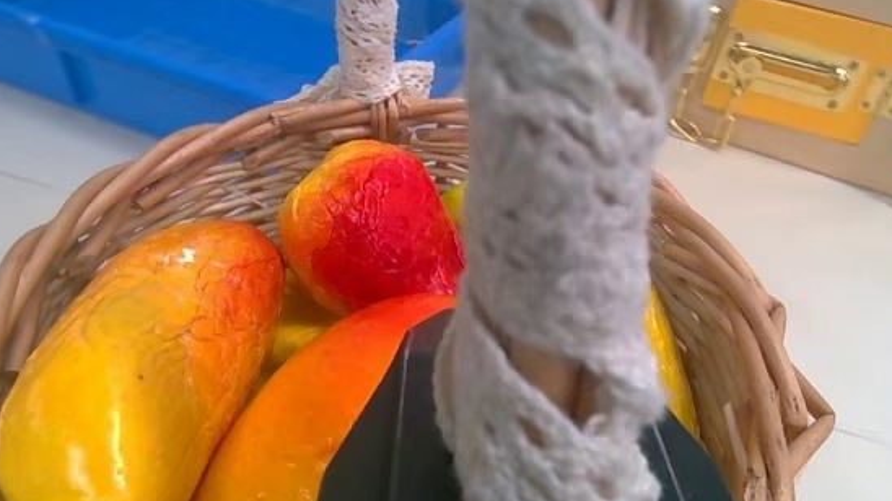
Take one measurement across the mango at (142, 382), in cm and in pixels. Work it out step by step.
Actual size ≈ 4.2 cm
Edges: (50, 329), (225, 429)
Size in the image = sqrt((225 - 50)^2 + (429 - 329)^2) = 202 px
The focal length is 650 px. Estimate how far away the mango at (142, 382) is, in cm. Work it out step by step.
Depth = focal length * actual size / size in the image = 650 * 4.2 / 202 = 13.5 cm
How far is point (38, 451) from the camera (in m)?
0.122
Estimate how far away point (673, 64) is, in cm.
5.1
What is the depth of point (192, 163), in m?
0.199
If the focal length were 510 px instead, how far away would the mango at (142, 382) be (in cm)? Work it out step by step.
Depth = focal length * actual size / size in the image = 510 * 4.2 / 202 = 10.6 cm
